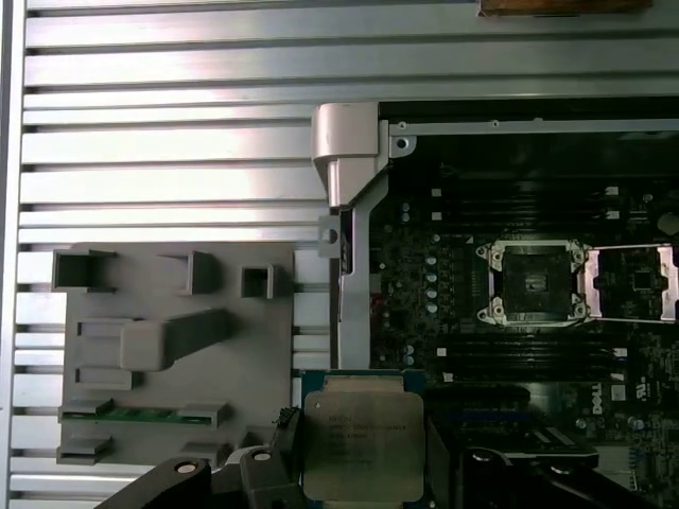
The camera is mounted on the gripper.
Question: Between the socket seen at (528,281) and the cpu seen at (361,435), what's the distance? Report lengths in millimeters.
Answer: Around 270mm.

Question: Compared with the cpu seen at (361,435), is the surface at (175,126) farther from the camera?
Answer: Yep

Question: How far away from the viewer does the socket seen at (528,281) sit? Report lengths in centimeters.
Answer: Roughly 36.4cm.

